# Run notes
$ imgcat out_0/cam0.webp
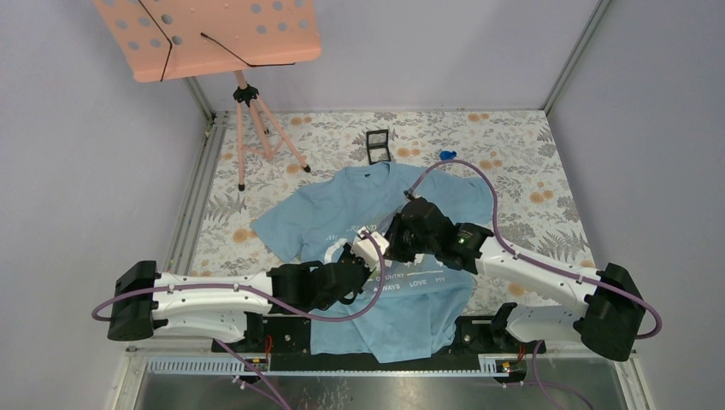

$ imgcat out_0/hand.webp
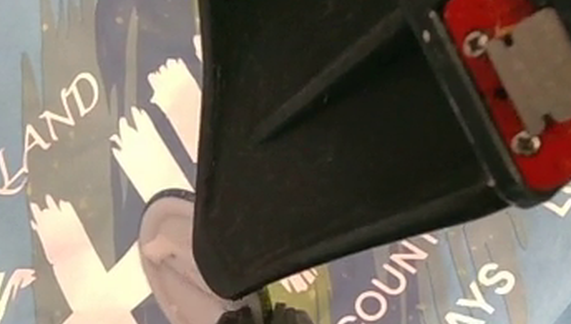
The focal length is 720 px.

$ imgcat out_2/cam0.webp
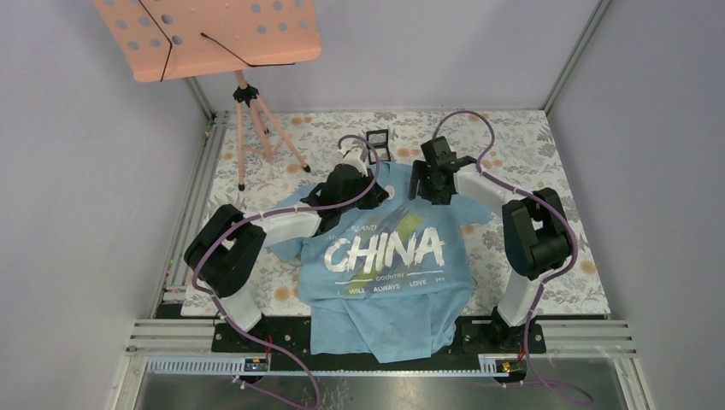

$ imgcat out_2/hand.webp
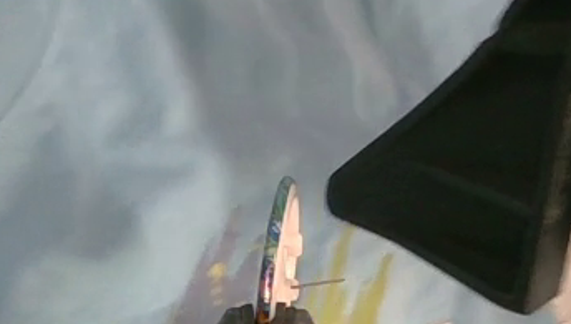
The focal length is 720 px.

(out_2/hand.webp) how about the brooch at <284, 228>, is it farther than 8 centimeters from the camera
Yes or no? Yes.
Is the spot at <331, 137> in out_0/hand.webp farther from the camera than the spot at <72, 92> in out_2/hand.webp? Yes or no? No.
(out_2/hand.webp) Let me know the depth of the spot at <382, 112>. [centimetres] 30.4 centimeters.
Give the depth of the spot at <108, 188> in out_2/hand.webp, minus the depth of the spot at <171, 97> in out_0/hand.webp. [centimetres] -8.1 centimeters.
